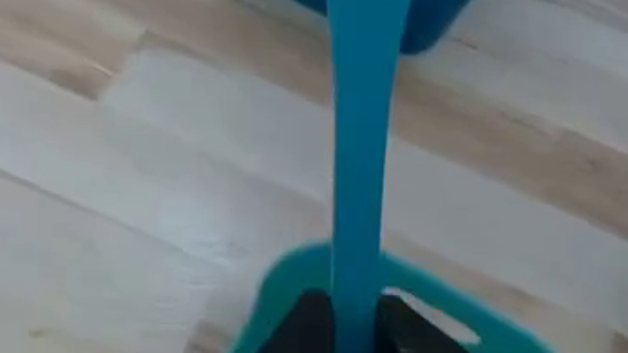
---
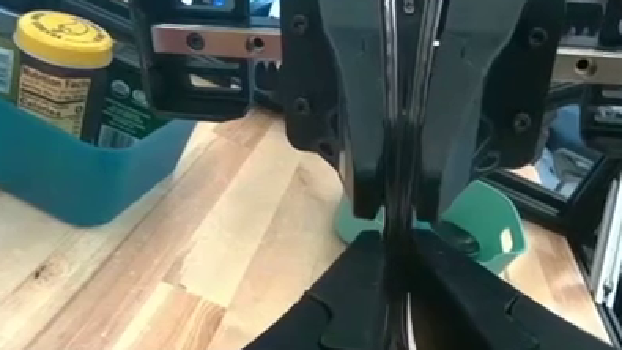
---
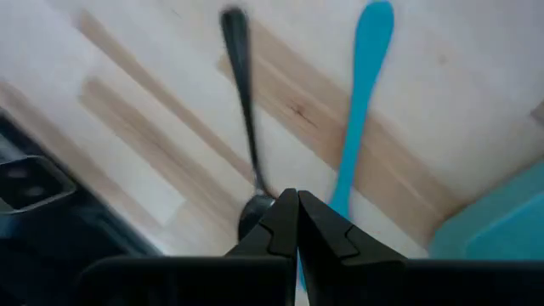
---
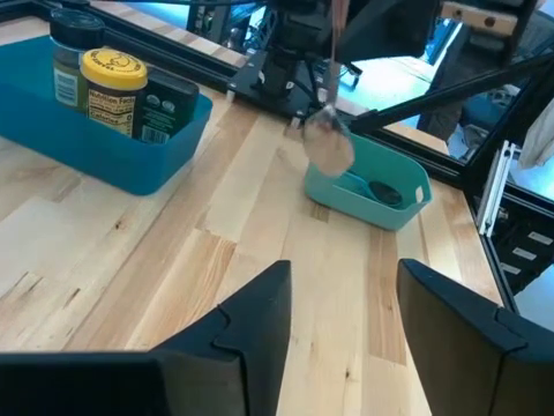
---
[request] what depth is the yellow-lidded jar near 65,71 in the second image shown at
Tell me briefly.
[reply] About 295 millimeters.
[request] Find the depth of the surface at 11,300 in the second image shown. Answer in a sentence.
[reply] The camera is 276 millimeters from the surface at 11,300 in the second image shown.
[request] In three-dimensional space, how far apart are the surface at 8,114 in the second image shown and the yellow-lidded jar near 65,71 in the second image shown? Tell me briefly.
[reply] Best guess: 41 millimeters.
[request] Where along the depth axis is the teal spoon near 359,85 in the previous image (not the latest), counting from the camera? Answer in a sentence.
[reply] It's roughly 158 millimeters from the lens.
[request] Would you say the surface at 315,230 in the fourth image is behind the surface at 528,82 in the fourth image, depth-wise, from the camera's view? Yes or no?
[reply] No.
